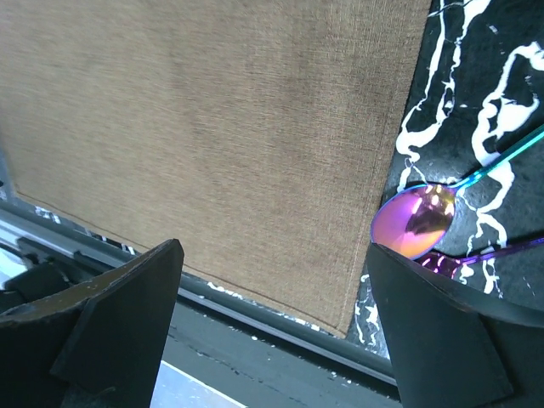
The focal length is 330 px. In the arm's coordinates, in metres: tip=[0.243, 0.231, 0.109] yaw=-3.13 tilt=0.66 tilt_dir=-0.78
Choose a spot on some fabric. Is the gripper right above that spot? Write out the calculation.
Fabric: at (227, 127)
Going straight down, the gripper lands at: (342, 184)
Error right in the image ≈ -0.092 m
Error up in the image ≈ 0.032 m
Image right, in the arm's axes = (cos(yaw), sin(yaw)) = (cos(-3.13), sin(-3.13)) = (-1.000, -0.012)
Image up, in the arm's axes = (-sin(yaw), cos(yaw)) = (0.012, -1.000)
Move = error right × image right + error up × image up = -0.092 × (-1.000, -0.012) + 0.032 × (0.012, -1.000) = (0.092, -0.031) m
Goal = tip + move = (0.243, 0.231) + (0.092, -0.031) = (0.335, 0.200) m
Length of the move = √(0.092² + (-0.031)²) = 0.097 m
Lined up (within 0.02 m)? 0.097 ≥ 0.02, so no
